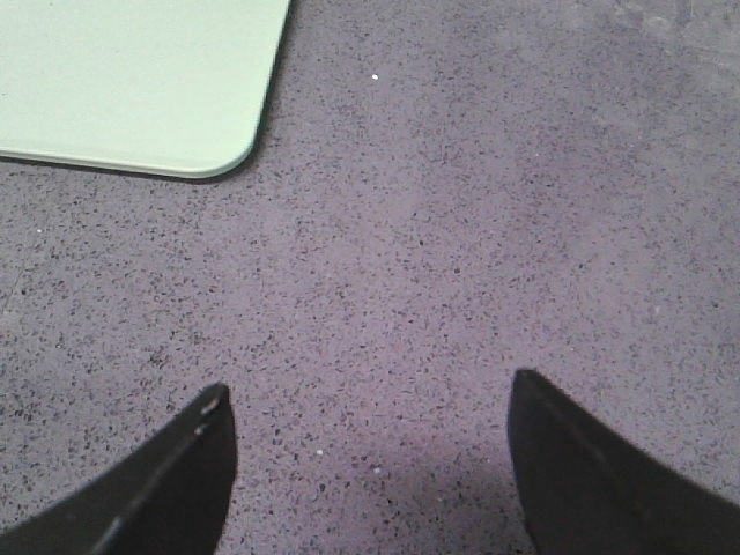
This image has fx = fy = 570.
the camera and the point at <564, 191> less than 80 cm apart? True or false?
True
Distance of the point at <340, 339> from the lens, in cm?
29.8 cm, roughly.
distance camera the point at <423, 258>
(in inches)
Approximately 12.9 in.
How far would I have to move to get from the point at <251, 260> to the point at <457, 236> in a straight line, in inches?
Approximately 4.8 in.
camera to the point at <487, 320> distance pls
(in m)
Around 0.310 m.
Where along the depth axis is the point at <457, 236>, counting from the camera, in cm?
Its depth is about 33.8 cm.
